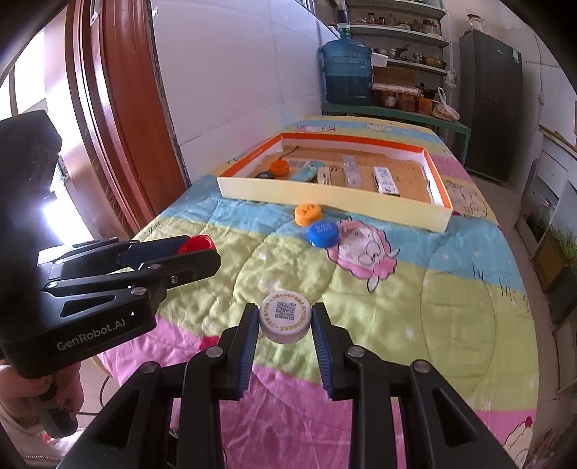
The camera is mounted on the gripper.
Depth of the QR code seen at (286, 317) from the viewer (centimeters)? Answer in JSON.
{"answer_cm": 11.7}
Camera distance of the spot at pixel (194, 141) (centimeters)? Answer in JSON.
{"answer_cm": 33.7}
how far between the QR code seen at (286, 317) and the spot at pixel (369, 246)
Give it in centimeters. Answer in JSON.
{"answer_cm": 12.5}
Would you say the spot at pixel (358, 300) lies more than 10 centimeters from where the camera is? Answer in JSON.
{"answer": true}
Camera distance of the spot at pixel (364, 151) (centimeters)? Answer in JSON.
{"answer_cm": 38.6}
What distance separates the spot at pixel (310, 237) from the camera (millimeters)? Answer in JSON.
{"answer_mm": 216}
